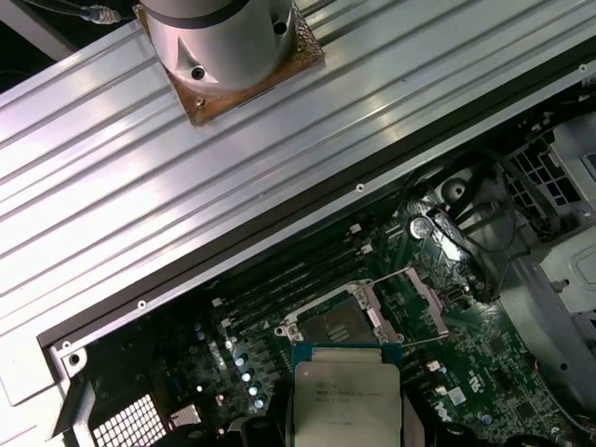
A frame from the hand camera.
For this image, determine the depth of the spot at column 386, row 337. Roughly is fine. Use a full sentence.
In this image, the depth of the spot at column 386, row 337 is roughly 33 cm.
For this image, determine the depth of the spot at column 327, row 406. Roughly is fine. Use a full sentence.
In this image, the depth of the spot at column 327, row 406 is roughly 15 cm.
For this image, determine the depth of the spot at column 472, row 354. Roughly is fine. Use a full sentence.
In this image, the depth of the spot at column 472, row 354 is roughly 33 cm.
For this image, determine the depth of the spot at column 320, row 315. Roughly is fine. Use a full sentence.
In this image, the depth of the spot at column 320, row 315 is roughly 34 cm.
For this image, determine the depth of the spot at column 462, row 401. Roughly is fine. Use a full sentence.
In this image, the depth of the spot at column 462, row 401 is roughly 33 cm.
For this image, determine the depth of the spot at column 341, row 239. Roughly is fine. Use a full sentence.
In this image, the depth of the spot at column 341, row 239 is roughly 34 cm.
